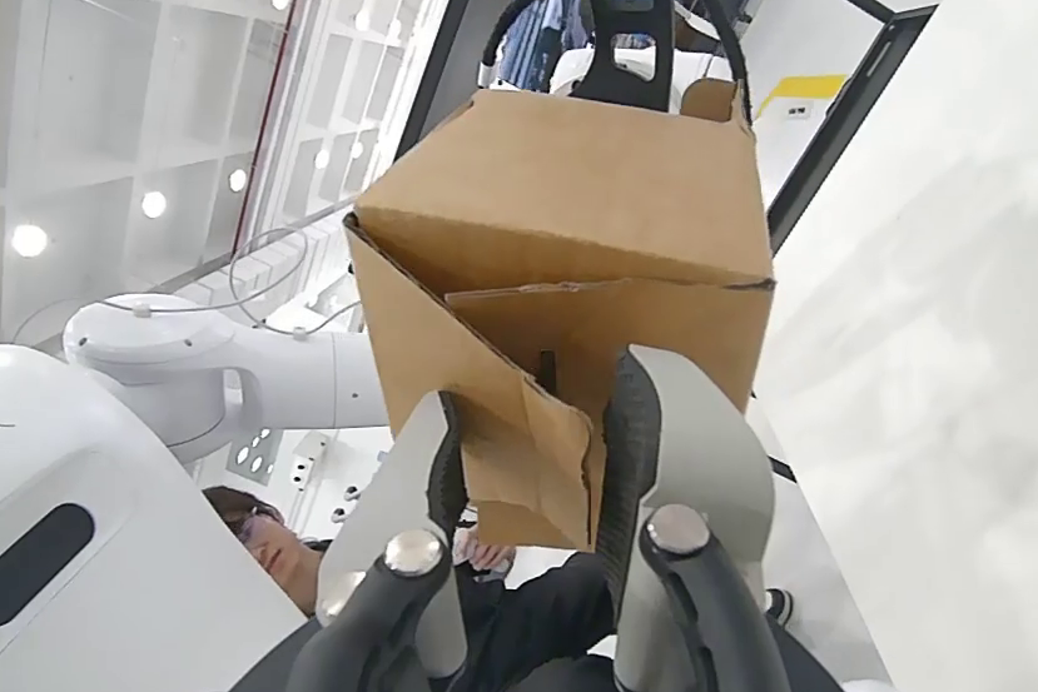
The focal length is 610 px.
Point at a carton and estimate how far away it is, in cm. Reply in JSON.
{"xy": [545, 233], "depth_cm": 11.9}
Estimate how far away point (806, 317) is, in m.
0.532
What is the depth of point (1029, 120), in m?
0.361
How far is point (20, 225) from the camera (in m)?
3.172
